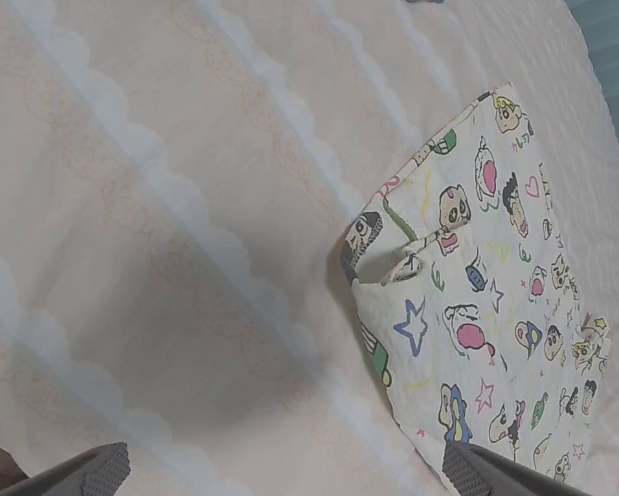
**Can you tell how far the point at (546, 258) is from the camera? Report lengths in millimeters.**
Roughly 341 mm.

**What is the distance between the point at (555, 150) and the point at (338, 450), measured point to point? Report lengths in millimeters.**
Roughly 486 mm.

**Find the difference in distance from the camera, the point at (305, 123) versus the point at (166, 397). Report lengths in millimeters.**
Roughly 53 mm.

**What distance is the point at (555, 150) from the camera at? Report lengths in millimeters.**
Roughly 414 mm.

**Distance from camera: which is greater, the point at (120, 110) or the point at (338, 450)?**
The point at (338, 450).

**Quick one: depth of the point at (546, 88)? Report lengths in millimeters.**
Roughly 435 mm.

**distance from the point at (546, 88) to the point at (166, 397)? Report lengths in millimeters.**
Roughly 609 mm.

